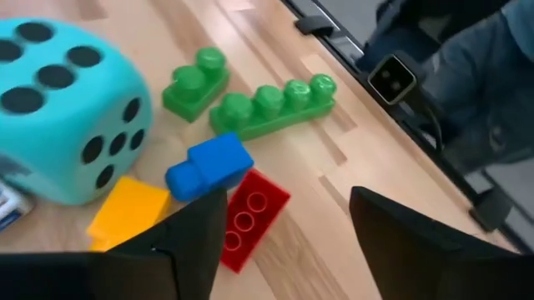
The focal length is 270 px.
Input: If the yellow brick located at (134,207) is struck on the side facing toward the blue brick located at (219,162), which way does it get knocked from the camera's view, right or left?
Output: left
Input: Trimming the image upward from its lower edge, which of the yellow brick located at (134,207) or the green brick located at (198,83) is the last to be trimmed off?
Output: the green brick
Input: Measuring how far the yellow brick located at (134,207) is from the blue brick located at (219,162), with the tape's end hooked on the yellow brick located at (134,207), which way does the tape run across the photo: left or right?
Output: right
